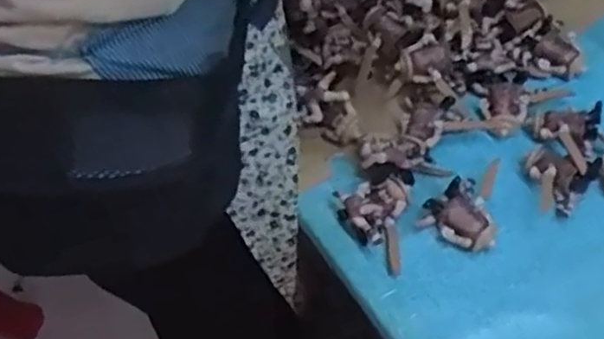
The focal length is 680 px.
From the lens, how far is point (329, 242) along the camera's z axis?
561 mm

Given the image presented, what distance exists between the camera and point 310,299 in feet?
2.247

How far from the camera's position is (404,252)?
541 mm

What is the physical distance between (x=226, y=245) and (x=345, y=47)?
0.705ft

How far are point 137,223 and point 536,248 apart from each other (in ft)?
0.995

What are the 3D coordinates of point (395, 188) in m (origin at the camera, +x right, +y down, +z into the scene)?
(0.077, 0.016, 0.553)

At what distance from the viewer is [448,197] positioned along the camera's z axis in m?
0.538

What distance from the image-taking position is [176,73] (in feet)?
1.544

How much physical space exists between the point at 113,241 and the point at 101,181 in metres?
0.046

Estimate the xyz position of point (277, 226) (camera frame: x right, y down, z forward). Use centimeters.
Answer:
(-2.0, 5.0, 59.0)

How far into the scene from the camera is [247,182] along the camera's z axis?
55.4 cm

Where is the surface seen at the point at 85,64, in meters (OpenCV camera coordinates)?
(-0.132, -0.064, 0.444)

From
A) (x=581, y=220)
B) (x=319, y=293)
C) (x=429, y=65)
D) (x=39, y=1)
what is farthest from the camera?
(x=319, y=293)

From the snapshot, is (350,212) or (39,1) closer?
(39,1)

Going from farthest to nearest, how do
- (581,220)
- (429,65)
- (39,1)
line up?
(429,65) → (581,220) → (39,1)

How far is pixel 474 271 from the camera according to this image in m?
0.526

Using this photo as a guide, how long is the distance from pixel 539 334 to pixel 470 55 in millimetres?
258

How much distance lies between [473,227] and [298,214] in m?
0.148

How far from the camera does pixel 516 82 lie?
23.46 inches

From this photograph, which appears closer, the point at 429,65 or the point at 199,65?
the point at 199,65

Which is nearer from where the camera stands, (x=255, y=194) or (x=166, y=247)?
(x=166, y=247)

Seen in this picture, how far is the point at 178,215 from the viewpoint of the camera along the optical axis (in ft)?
1.501

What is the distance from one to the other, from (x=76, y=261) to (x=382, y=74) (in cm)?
32.8
